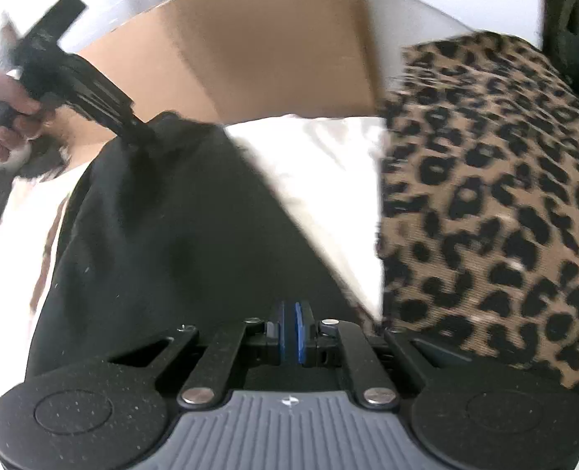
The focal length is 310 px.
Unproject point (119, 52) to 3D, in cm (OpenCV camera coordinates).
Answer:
(-27.4, -29.3, 37.4)

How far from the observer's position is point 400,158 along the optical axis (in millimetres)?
177

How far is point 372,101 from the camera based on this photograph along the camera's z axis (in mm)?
331

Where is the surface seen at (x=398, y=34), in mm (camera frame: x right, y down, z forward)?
(114, -212, 260)

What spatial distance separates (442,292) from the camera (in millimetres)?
141

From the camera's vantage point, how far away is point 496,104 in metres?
0.165

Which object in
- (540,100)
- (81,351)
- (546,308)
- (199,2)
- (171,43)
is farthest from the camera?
(171,43)

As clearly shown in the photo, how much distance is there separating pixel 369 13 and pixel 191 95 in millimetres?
280

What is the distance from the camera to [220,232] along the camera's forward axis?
9.79 inches

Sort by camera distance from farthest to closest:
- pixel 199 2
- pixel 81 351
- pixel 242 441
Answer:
pixel 199 2
pixel 81 351
pixel 242 441

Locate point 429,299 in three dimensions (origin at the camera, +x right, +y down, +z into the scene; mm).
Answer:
(72, 33, 144)

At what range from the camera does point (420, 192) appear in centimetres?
15.4

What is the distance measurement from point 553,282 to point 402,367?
0.111m

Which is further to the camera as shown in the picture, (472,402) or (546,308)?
(546,308)

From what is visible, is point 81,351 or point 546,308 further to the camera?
point 81,351

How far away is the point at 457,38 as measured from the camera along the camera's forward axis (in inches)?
8.90

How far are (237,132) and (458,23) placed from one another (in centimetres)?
29.7

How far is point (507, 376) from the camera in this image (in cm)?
5.6

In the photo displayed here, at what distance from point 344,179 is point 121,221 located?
0.229m

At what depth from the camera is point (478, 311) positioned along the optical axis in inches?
5.16

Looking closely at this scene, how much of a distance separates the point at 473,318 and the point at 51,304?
1.249 feet
